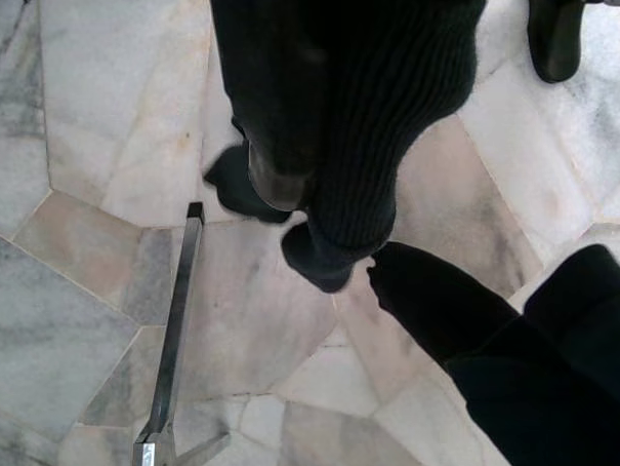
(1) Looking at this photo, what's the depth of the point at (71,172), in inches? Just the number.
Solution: 24.9
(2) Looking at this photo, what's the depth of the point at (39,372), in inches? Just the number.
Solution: 27.3
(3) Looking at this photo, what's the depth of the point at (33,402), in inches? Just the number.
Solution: 27.6
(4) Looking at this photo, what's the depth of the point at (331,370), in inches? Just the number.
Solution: 28.1
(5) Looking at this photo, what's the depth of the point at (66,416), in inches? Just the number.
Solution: 28.0
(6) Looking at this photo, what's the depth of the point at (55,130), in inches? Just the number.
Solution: 24.4
